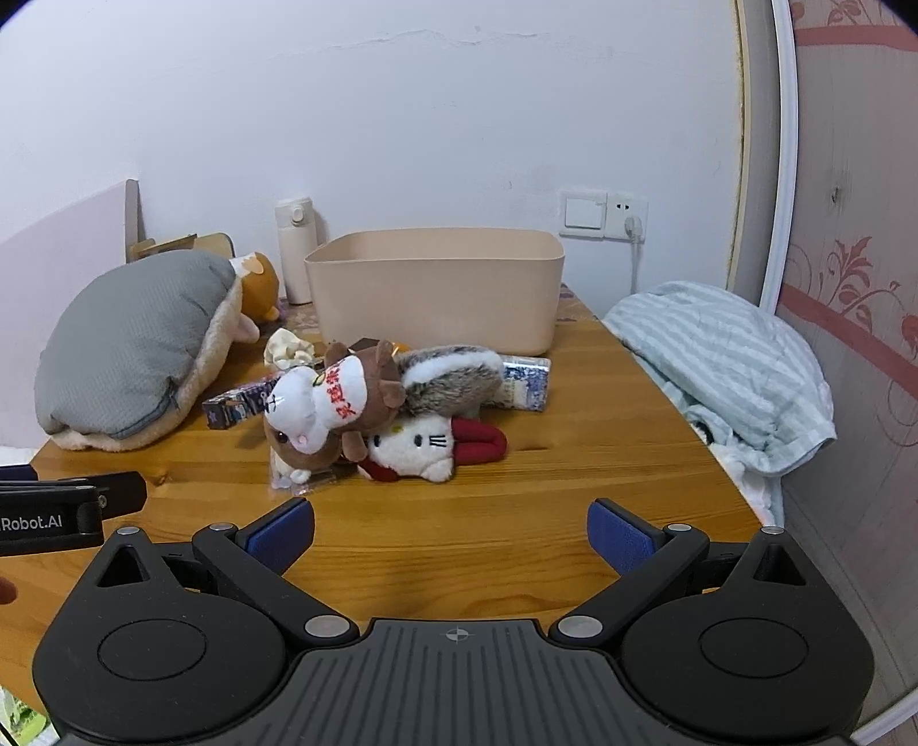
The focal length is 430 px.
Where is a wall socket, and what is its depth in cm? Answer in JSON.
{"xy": [622, 212], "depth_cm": 67.9}
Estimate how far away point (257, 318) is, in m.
0.593
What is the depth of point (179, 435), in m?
0.385
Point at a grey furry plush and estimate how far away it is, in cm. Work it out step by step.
Position in the image: (454, 379)
Opposite edges: (448, 345), (452, 416)
Size in pixels = sqrt((452 - 448)**2 + (416 - 345)**2) = 71 px
Real size ~ 5.3 cm
Distance from the camera = focal length * real size / size in pixels = 430 * 5.3 / 71 = 32.1 cm
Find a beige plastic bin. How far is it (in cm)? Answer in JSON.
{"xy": [436, 287], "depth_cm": 43.5}
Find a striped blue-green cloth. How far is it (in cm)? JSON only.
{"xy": [729, 368], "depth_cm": 44.0}
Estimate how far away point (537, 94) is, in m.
0.572
